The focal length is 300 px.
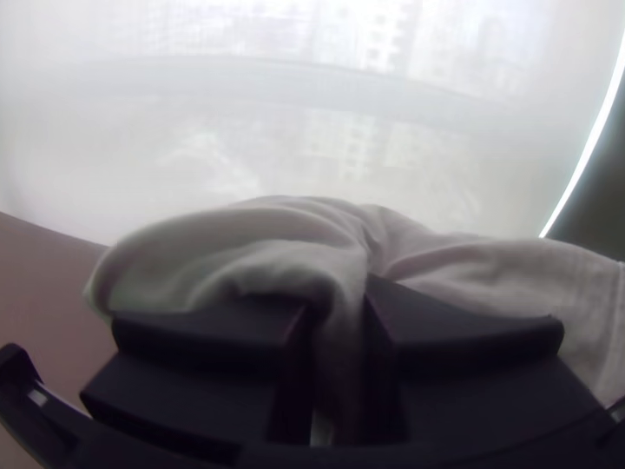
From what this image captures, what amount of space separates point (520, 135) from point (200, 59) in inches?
20.77

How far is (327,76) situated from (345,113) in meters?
0.062

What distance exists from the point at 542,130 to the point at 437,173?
203 mm

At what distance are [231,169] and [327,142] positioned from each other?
0.175 metres

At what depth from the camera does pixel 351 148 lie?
0.447 m

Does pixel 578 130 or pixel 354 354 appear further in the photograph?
pixel 578 130

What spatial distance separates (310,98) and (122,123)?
36.3 cm

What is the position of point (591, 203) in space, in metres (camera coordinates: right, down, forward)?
(0.567, -0.042, 0.407)

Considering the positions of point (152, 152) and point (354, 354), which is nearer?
point (354, 354)

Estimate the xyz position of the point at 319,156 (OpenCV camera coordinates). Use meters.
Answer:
(0.011, -0.124, 0.465)

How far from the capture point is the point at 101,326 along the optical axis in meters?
0.256

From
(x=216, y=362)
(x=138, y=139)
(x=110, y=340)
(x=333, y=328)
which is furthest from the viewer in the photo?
(x=138, y=139)

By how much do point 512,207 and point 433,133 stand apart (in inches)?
8.61

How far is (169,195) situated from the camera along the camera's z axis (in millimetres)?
525

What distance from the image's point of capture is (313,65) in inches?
14.84

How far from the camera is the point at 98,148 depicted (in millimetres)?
481

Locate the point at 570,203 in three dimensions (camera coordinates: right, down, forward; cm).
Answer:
(50.6, -4.4, 42.2)

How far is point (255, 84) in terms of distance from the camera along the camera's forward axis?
40.7 centimetres

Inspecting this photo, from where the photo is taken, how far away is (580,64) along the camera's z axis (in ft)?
0.862

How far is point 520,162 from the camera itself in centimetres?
40.1

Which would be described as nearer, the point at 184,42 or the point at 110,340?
the point at 110,340

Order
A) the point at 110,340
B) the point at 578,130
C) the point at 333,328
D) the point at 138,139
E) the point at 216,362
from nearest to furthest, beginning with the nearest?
the point at 216,362
the point at 333,328
the point at 110,340
the point at 578,130
the point at 138,139

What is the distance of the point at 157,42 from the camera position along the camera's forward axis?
0.367m
